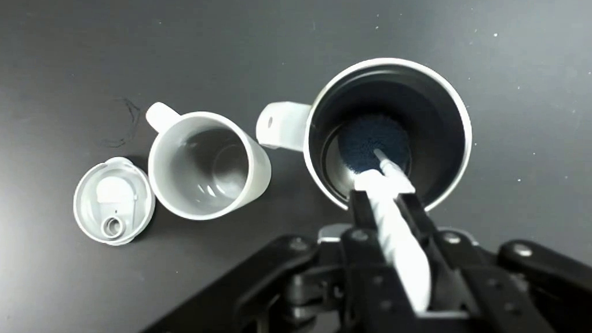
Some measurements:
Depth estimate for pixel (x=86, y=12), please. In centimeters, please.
approximately 49.1 cm
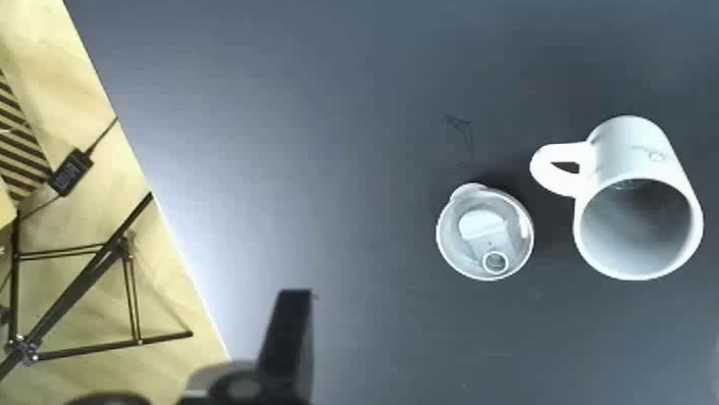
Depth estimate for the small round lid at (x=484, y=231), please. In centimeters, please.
approximately 67.6 cm
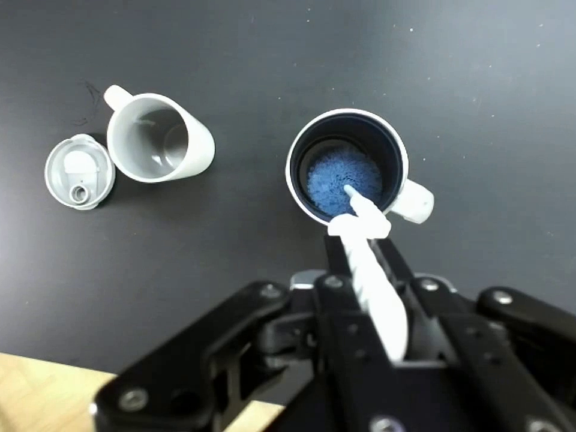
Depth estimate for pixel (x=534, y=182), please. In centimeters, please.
approximately 52.9 cm
